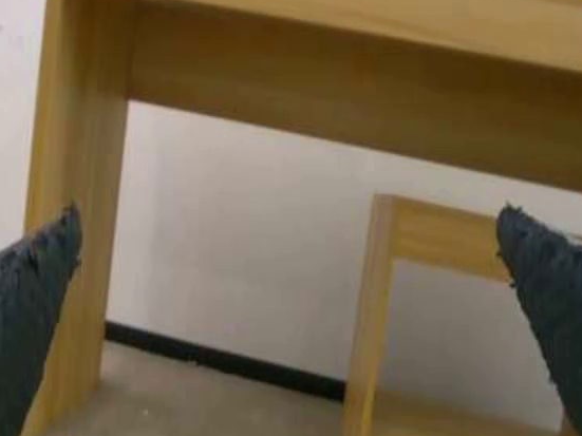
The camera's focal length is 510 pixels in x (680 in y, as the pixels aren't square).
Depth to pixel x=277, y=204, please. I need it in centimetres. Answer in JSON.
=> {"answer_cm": 154.4}
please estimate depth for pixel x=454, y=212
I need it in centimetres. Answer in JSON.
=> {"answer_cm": 103.2}
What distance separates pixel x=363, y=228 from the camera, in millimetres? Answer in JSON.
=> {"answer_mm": 1539}
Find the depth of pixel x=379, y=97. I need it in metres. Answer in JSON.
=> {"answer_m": 1.184}
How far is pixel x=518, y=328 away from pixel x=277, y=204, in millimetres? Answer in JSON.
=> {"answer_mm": 738}
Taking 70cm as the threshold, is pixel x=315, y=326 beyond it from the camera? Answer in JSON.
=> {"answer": true}
